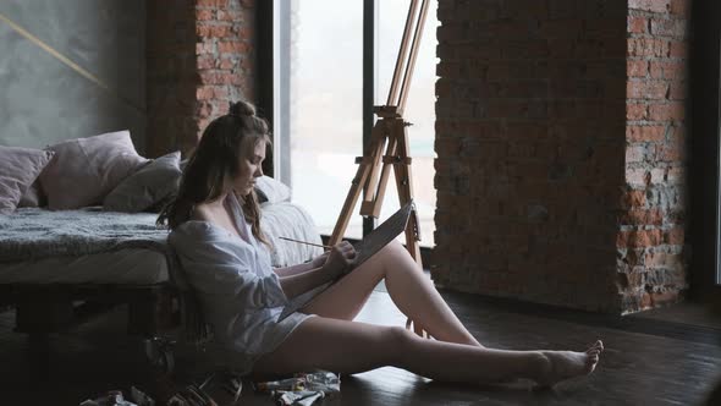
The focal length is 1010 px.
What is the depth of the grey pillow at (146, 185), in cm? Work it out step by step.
Endpoints: (102, 207), (181, 154)
Physical size ≈ 42.9 cm
Apparent size = sqrt((181 - 102)^2 + (207 - 154)^2) = 95 px
Distance from the camera = focal length * physical size / apparent size = 1010 * 42.9 / 95 = 456.1 cm
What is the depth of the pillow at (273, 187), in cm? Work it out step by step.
Endpoints: (255, 189), (290, 189)
Physical size ≈ 16.8 cm
Apparent size = 290 - 255 = 35 px
Distance from the camera = focal length * physical size / apparent size = 1010 * 16.8 / 35 = 484.8 cm
